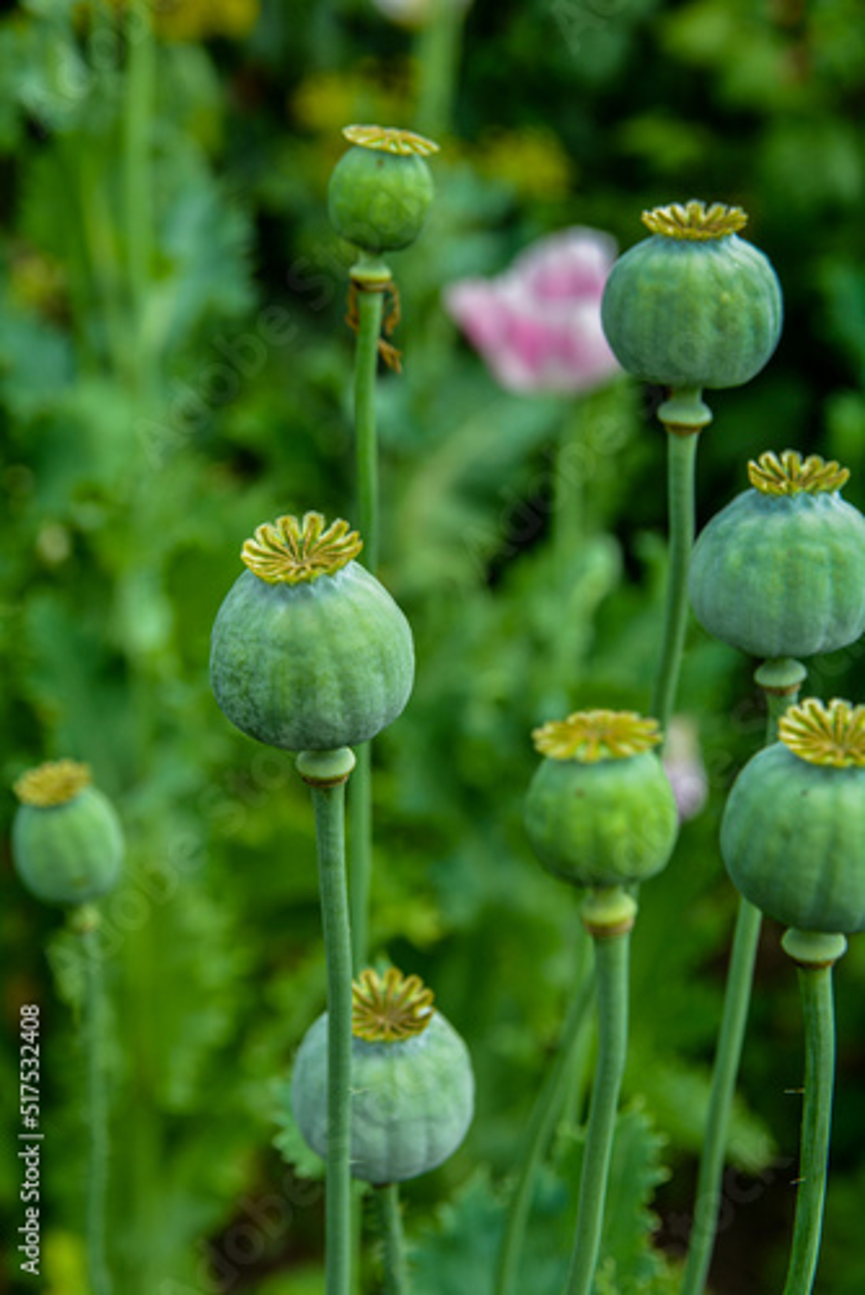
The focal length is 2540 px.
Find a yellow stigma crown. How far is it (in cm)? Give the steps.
Position in the image: (596, 736)
Endpoints: (534, 739), (659, 731)
Size in the image = sqrt((659 - 534)^2 + (739 - 731)^2) = 125 px
Actual size: about 2.7 cm
Depth = focal length * actual size / size in the image = 2540 * 2.7 / 125 = 54.9 cm
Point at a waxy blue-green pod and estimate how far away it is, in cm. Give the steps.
Position in the image: (309, 641)
Endpoints: (291, 519), (325, 749)
Size in the image = sqrt((325 - 291)^2 + (749 - 519)^2) = 232 px
Actual size: about 4.9 cm
Depth = focal length * actual size / size in the image = 2540 * 4.9 / 232 = 53.6 cm
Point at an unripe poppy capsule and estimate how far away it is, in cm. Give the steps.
Position in the image: (392, 1081)
Endpoints: (389, 969), (394, 1182)
Size in the image = sqrt((394 - 389)^2 + (1182 - 969)^2) = 213 px
Actual size: about 5.2 cm
Depth = focal length * actual size / size in the image = 2540 * 5.2 / 213 = 62.0 cm
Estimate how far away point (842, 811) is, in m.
0.54
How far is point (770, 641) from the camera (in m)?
0.60
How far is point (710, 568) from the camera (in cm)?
60.8
